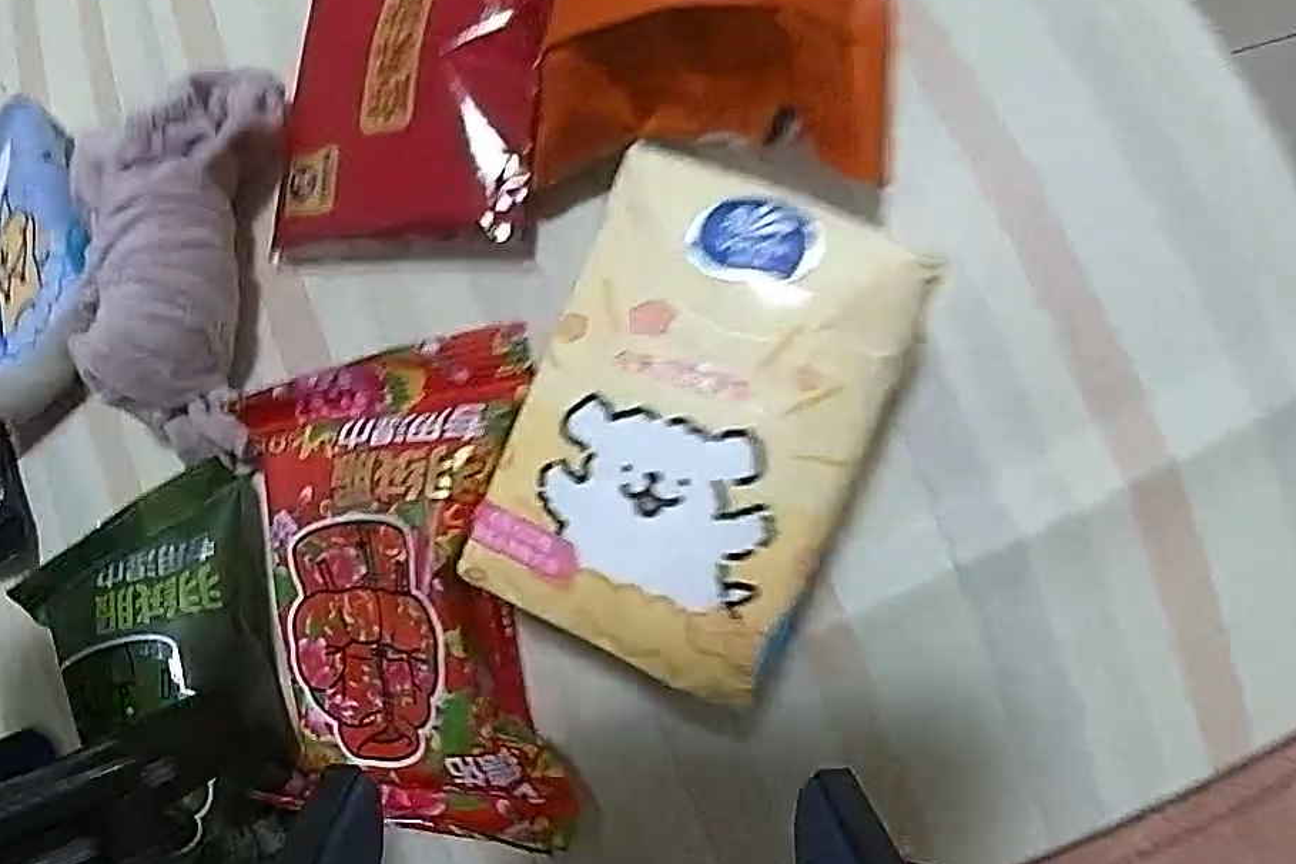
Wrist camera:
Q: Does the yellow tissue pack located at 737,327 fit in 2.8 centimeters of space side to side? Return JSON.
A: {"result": false}
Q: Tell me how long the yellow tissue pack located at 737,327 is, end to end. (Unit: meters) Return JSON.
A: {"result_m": 0.088}
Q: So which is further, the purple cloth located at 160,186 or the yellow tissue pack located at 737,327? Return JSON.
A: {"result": "purple cloth"}
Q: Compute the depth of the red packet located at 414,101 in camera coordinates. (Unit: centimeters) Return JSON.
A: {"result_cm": 18.7}
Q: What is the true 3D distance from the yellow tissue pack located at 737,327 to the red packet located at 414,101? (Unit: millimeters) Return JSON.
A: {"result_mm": 107}
